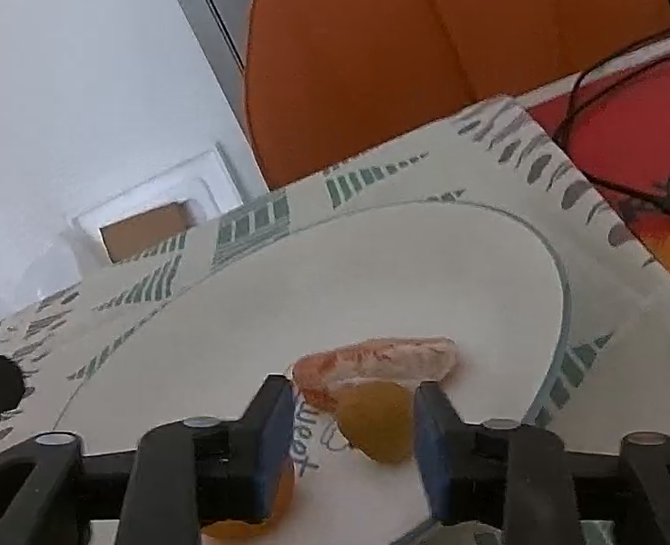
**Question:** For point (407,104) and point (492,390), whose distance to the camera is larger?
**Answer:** Point (407,104).

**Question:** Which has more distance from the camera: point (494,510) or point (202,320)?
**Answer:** Point (202,320).

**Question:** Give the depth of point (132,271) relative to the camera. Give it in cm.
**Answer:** Approx. 50.0 centimeters.

